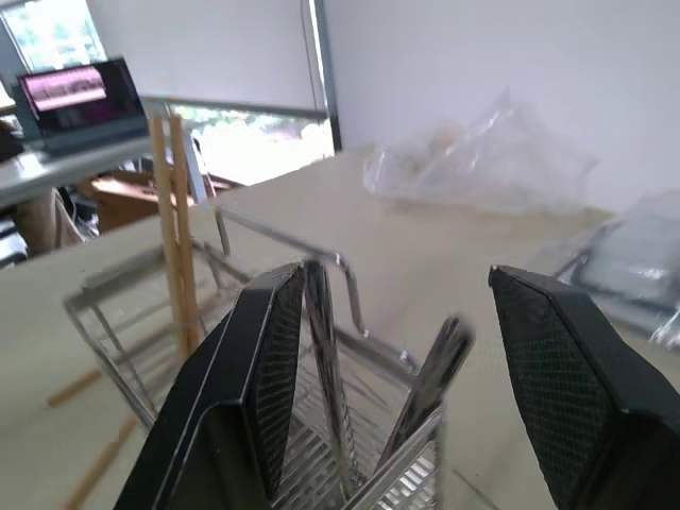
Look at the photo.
### How distant is the dark upright post located at x=327, y=64 from the surface at x=430, y=188 in centimetres? Number only.
60.4

### Can you tell me which is farther away, the dark upright post located at x=327, y=64 or the surface at x=570, y=337?
dark upright post located at x=327, y=64

### What's the distance to the surface at x=288, y=420 from the camera position in centimetres? Number only.
7.6

### In this image, which is closer: the surface at x=639, y=371 or the surface at x=663, y=275?
surface at x=639, y=371

### Depth of the surface at x=421, y=443 from the viewer in centimetres? Number only.
14.3

